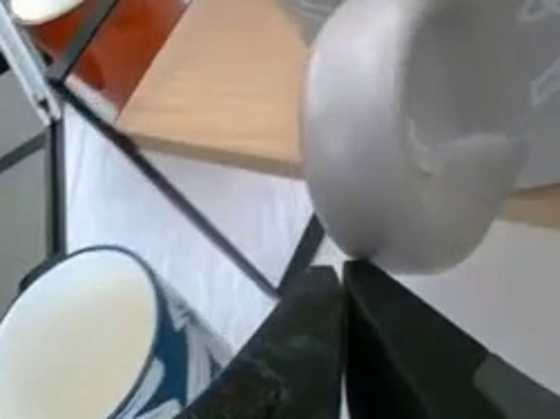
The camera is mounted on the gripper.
Find the distance between the surface at (x=101, y=255) and the camera. [m] Use a full sentence.
Answer:
Relative to the camera, the surface at (x=101, y=255) sits at a depth of 0.288 m.
Distance between the surface at (x=349, y=188) and the surface at (x=190, y=326) please
[m] Use a full sentence.
Answer:
The surface at (x=190, y=326) lies at a distance from the surface at (x=349, y=188) of about 0.184 m.
From the surface at (x=387, y=76), how far is the surface at (x=101, y=255)? [m] Use a full sentence.
Answer:
The distance from the surface at (x=387, y=76) to the surface at (x=101, y=255) is 0.206 m.
Say the depth of the surface at (x=349, y=188). [m] Use a full sentence.
Answer:
The surface at (x=349, y=188) appears at a camera distance of 0.107 m.
